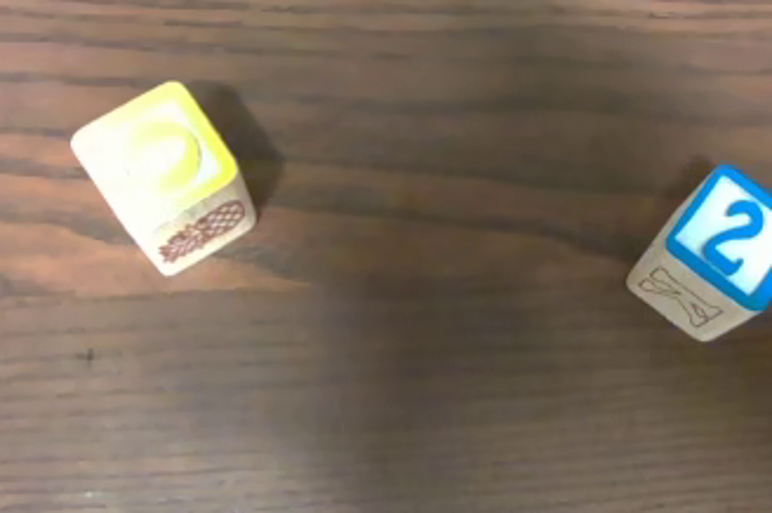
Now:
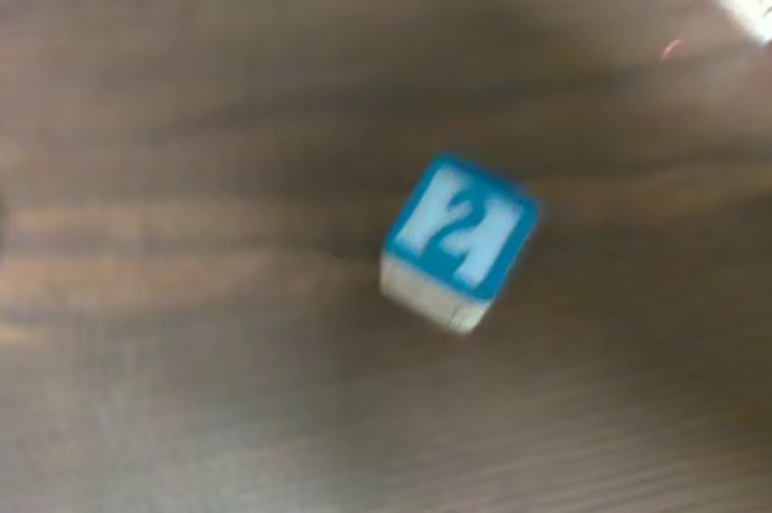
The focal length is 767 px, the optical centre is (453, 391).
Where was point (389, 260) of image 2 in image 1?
[661, 256]
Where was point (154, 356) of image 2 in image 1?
[401, 322]
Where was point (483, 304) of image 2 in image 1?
[746, 314]
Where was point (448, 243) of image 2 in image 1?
[725, 248]
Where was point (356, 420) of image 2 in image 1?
[589, 412]
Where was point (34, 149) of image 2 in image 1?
[311, 111]
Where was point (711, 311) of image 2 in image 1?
out of view
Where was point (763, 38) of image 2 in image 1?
out of view
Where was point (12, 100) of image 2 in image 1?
[297, 64]
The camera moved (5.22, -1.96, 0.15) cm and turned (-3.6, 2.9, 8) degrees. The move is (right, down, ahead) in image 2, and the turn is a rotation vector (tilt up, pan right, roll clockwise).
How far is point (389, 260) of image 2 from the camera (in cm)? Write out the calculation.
In image 1: (661, 256)
Lens distortion: small
With the camera's turn undone = (661, 256) rotated by (3.6, -2.9, -8) degrees = (598, 183)
Shift in x = 598 - 389 = 209 px
Pixels from centre = 598 - 453 = 145 px
Depth = (focal length * move right - pixels from centre * move ahead) / shift = (767 * 5.22 - 145 * 0.15) / 209 = (4003.74 - 21.75) / 209 = 3981.99 / 209 = 19.1 cm
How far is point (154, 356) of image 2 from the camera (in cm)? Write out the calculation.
In image 1: (401, 322)
Lens distortion: small
With the camera's turn undone = (401, 322) rotated by (3.6, -2.9, -8) degrees = (349, 284)
Shift in x = 349 - 154 = 195 px
Pixels from centre = 349 - 453 = -104 px
Depth = (focal length * move right - pixels from centre * move ahead) / shift = (767 * 5.22 - (-104) * 0.15) / 195 = (4003.74 - (-15.6)) / 195 = 4019.34 / 195 = 20.6 cm
